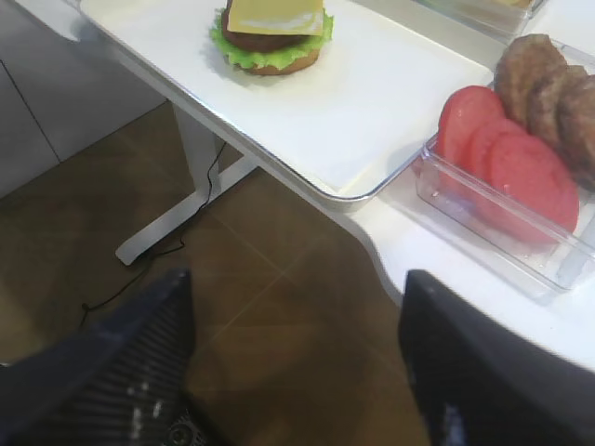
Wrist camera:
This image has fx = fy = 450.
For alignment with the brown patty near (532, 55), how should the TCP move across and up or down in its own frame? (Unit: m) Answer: Go 0.183 m right and 0.048 m up.
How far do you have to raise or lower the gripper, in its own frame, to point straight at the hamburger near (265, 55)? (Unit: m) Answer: Shift 0.046 m up.
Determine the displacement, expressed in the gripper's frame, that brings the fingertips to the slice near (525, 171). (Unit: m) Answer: Move 0.159 m right, 0.025 m down and 0.201 m forward.
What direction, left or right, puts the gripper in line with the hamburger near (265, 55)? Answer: That's left.
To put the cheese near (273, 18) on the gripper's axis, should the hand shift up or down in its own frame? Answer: Move the gripper up.
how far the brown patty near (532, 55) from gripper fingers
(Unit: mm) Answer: I estimate 330 mm.
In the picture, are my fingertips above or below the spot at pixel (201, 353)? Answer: The fingertips appear above the spot at pixel (201, 353) in the picture.
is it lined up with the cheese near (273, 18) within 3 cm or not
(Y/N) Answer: N
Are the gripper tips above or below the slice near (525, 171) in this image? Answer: The gripper tips appear below the slice near (525, 171) in the image.
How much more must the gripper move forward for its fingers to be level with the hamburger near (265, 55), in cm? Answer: Roughly 32.4 cm.
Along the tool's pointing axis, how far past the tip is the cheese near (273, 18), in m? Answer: Something like 0.326 m.
